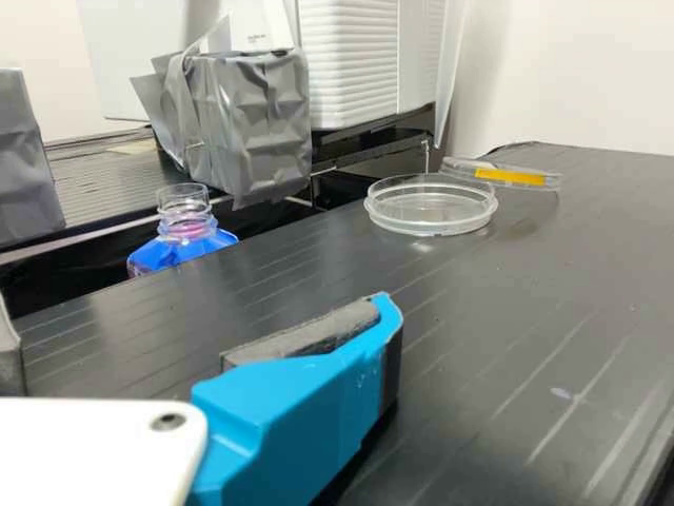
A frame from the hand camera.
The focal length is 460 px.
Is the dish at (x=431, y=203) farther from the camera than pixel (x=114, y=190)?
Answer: no
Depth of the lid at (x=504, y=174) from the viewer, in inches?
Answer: The lid at (x=504, y=174) sits about 15.6 inches away.
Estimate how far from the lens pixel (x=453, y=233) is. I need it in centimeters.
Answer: The camera is 29.7 centimeters from pixel (x=453, y=233).
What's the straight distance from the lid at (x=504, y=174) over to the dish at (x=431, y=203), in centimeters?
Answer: It's about 9.5 centimeters.
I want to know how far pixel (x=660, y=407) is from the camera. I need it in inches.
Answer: The camera is 5.9 inches from pixel (x=660, y=407).
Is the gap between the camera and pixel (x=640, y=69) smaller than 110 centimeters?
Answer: yes
